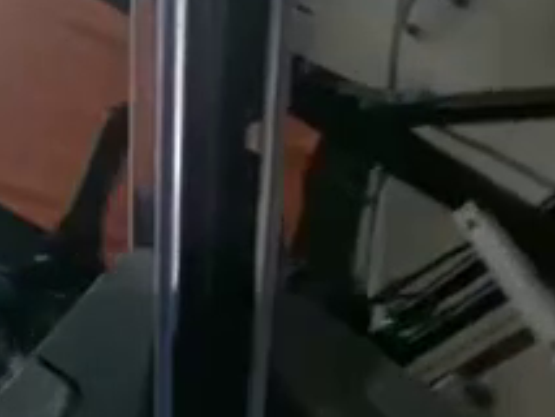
From where the picture was taken, point (3,204) is about 2.403 metres away.
The range from the camera to point (63,405) is 0.062 metres.
Checking point (290,381) against point (405,350), the one with less depth is point (290,381).
The image puts point (212,376) at a depth of 0.074 metres.
Comparing point (512,321) with point (71,56), the nearer to the camera is point (512,321).
